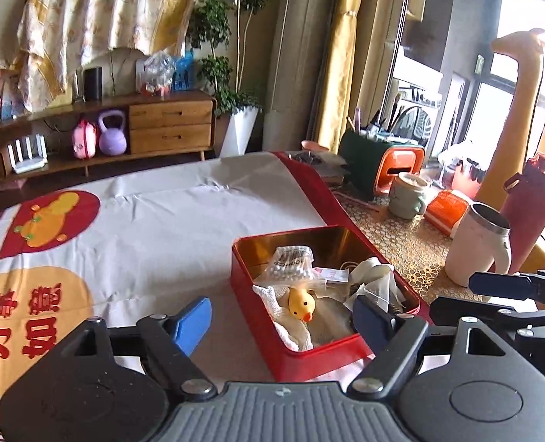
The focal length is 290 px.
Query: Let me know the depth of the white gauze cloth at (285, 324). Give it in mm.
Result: 273
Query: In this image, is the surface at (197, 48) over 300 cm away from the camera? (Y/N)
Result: N
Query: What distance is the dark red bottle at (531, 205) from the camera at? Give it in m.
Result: 0.348
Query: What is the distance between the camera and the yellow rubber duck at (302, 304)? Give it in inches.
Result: 10.9
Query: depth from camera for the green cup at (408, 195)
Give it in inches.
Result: 22.0
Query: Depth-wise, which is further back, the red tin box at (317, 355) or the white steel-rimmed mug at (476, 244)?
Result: white steel-rimmed mug
